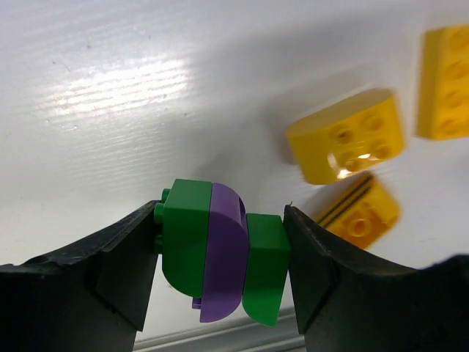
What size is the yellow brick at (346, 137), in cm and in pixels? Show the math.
Actual span ≈ 5.7 cm
Endpoints: (296, 159), (398, 115)
Span in pixels = sqrt((398 - 296)^2 + (159 - 115)^2) = 111 px
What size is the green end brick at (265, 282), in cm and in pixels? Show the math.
Actual span ≈ 5.4 cm
Endpoints: (264, 324), (269, 215)
Span in pixels = sqrt((269 - 264)^2 + (324 - 215)^2) = 109 px
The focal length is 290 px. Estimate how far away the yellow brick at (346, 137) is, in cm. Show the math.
Depth = focal length * actual span / span in pixels = 290 * 5.7 / 111 = 14.9 cm
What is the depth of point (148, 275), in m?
0.123
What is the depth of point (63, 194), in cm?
18.8
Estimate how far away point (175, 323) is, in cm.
22.9
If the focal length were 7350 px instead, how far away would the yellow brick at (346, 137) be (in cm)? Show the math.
Depth = focal length * actual span / span in pixels = 7350 * 5.7 / 111 = 377.4 cm
